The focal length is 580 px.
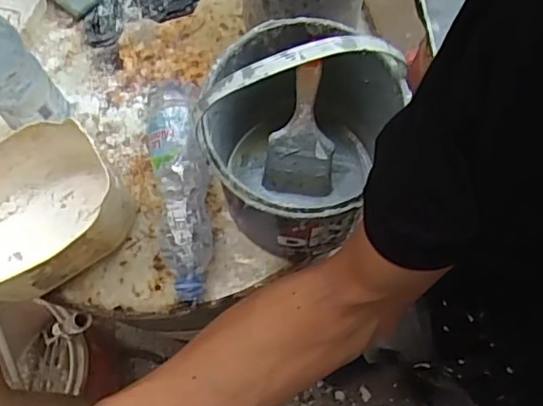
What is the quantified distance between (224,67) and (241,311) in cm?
22.2

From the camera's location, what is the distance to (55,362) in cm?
148.5

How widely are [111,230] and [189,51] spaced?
0.269 metres

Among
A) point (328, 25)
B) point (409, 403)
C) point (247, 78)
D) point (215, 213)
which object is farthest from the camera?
point (409, 403)

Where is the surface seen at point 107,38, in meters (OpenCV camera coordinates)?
(-0.207, -0.208, 0.733)

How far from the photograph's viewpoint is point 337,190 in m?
0.678

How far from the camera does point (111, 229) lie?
1.913 ft

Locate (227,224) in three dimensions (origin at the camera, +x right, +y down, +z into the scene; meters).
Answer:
(-0.052, 0.025, 0.686)

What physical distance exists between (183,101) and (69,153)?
15.0 centimetres

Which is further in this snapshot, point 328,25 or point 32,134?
point 32,134

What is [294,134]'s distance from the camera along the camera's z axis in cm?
61.3

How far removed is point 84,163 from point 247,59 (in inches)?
10.60

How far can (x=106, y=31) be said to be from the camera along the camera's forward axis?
73.3 centimetres

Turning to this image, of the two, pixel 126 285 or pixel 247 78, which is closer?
pixel 247 78

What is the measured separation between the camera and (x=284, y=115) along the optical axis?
2.264 feet

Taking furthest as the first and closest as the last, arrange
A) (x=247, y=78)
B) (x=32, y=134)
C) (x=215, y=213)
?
(x=215, y=213), (x=32, y=134), (x=247, y=78)

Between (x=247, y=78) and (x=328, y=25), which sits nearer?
(x=247, y=78)

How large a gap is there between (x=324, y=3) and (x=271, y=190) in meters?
0.214

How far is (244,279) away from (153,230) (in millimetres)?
120

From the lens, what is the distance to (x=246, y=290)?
0.657 meters

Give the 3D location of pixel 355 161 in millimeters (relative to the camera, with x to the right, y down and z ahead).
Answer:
(99, -49, 687)

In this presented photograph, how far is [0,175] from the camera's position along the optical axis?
63.6cm

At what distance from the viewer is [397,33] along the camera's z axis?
184.6 cm
